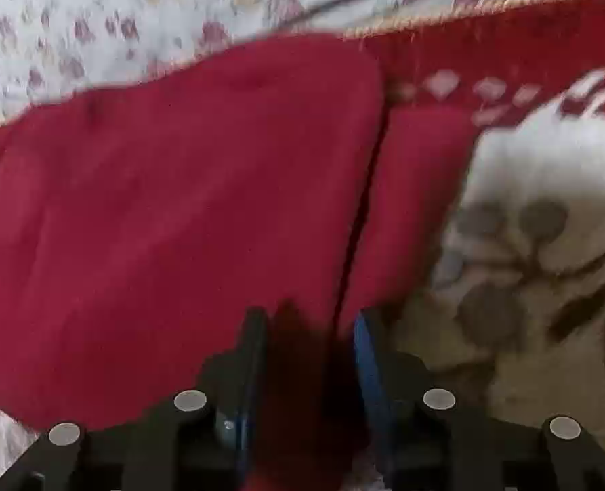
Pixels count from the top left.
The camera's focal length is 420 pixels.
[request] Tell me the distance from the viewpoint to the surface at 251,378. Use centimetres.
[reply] 8.4
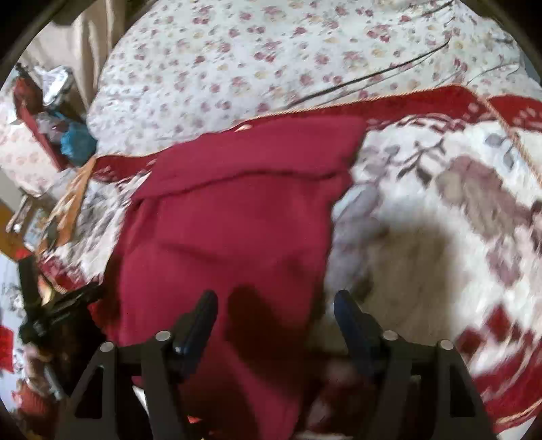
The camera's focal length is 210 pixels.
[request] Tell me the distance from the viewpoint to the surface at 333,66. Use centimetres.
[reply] 29.9
